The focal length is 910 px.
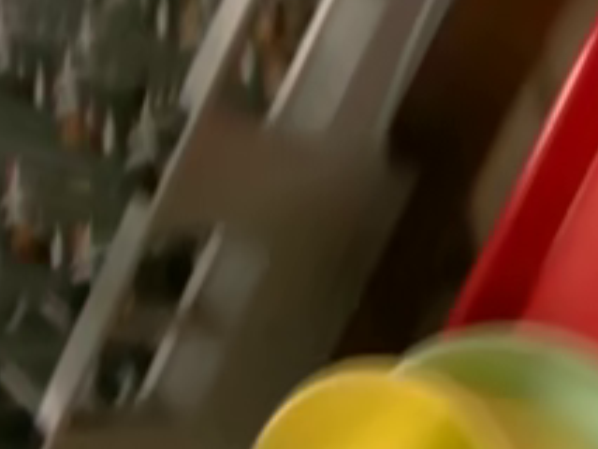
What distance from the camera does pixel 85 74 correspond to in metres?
0.40

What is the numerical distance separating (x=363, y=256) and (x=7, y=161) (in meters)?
0.17

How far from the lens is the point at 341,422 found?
21.8 cm

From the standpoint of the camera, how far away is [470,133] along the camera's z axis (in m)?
0.29

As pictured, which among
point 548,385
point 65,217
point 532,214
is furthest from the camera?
point 65,217

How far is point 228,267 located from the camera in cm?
26.5

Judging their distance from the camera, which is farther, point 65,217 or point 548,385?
point 65,217

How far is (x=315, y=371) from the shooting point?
31.8 cm

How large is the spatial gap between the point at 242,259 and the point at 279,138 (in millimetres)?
37

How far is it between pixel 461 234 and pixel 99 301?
0.380 ft

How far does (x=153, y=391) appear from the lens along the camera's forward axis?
0.882 ft

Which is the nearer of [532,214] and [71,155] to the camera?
[532,214]

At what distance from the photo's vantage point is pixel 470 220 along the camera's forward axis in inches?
11.52

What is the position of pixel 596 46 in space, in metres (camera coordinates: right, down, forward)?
(0.088, -0.052, 0.256)

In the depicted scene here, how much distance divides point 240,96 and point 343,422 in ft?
0.28

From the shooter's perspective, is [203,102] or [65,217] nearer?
[203,102]

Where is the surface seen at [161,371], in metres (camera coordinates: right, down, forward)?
(-0.037, 0.041, 0.267)

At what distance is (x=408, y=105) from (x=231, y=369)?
4.14 inches

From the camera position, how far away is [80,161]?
0.39 metres

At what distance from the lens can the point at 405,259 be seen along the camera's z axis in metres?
0.31

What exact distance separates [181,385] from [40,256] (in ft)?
0.46

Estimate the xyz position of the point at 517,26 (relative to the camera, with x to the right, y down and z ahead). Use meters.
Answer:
(0.072, -0.065, 0.289)

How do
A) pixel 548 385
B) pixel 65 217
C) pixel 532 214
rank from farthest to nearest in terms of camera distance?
pixel 65 217 > pixel 532 214 > pixel 548 385
